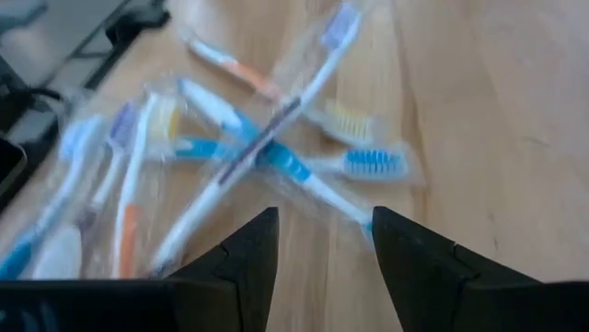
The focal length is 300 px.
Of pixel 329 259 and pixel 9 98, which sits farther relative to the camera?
pixel 9 98

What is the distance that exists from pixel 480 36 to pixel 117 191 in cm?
25.4

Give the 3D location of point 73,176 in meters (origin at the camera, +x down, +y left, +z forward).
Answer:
(0.005, 0.119, 0.157)

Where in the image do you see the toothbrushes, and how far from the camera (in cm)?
(270, 149), 15.8 cm

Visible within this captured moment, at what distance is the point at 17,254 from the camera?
0.430 ft

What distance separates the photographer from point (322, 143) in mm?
167

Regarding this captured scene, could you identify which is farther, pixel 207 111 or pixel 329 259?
pixel 207 111

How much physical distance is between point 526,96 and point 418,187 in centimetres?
9.4

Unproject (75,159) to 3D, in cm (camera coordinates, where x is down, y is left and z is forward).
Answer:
(-0.4, 12.0, 16.0)

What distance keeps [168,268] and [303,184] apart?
7.3 cm

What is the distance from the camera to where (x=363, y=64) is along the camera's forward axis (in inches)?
8.09

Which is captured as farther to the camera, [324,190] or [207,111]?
[207,111]

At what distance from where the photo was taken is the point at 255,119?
0.185 m

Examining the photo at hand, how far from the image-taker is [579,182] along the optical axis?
135 millimetres

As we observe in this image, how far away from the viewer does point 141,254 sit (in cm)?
13.7

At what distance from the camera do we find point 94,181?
0.158m

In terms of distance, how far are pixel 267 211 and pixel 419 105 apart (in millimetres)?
124

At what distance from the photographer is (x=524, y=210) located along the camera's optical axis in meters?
0.130
